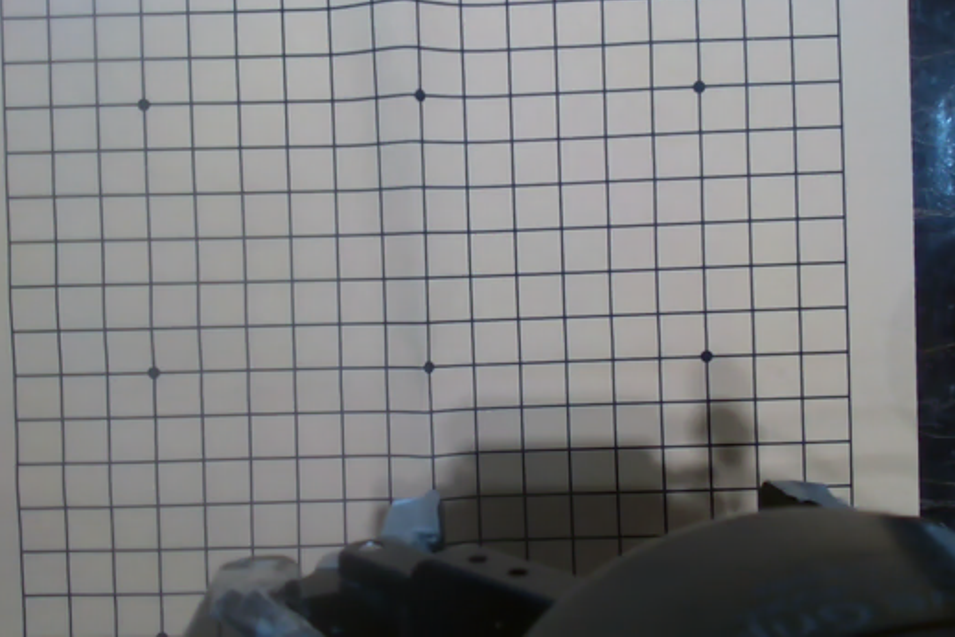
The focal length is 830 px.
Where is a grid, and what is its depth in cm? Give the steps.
Location: (425, 216)
Opposite edges: (12, 306), (845, 281)
Size in pixels = √((845 - 12)² + (306 - 281)²) = 833 px
Actual size ≈ 42.0 cm
Depth = focal length × actual size / size in pixels = 830 × 42.0 / 833 = 41.8 cm
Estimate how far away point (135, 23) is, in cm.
42.1
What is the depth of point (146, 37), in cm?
42.1
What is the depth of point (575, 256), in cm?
42.1
